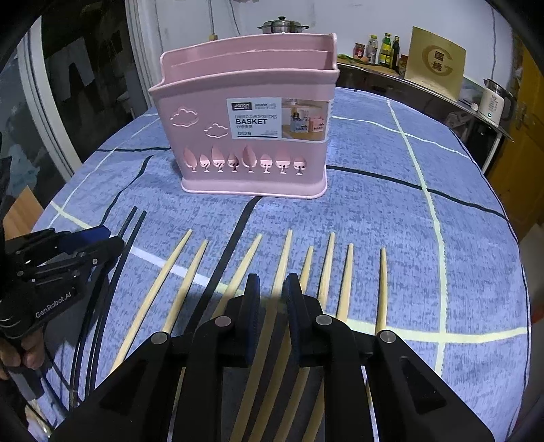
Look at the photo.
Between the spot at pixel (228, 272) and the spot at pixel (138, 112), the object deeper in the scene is the spot at pixel (138, 112).
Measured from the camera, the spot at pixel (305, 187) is one hundred seventy-eight millimetres away.
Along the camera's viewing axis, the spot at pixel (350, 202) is one hundred seventy-three millimetres out.
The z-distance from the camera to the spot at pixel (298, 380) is ninety-four millimetres.
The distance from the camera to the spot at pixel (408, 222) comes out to one hundred fifty-five millimetres.
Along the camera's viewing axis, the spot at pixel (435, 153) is two hundred thirty-three millimetres out.
